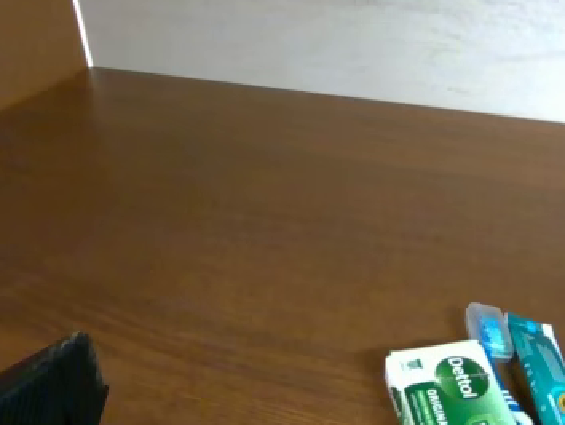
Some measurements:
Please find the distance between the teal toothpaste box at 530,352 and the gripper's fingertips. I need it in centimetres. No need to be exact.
23 centimetres.
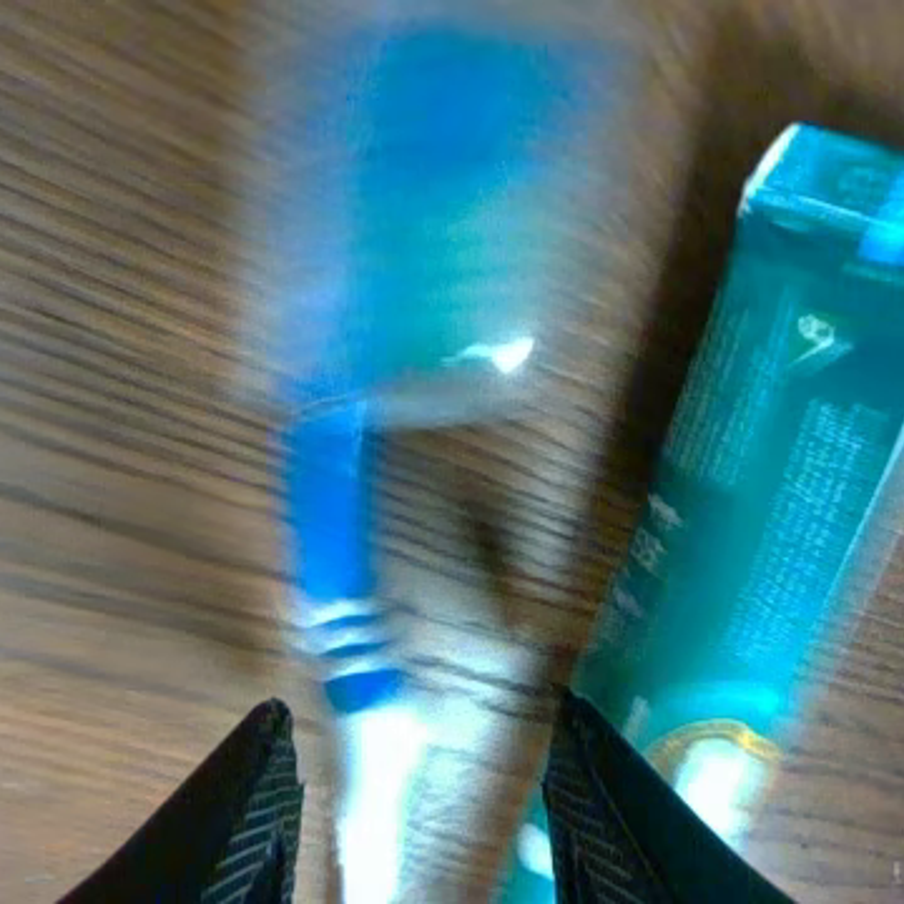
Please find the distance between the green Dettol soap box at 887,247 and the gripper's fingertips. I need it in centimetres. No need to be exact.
7 centimetres.
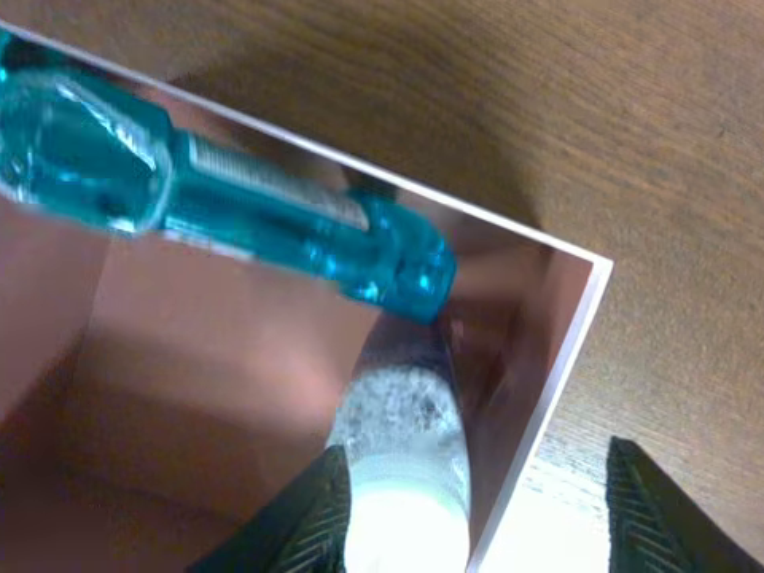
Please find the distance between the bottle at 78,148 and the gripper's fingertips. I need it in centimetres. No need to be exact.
12 centimetres.
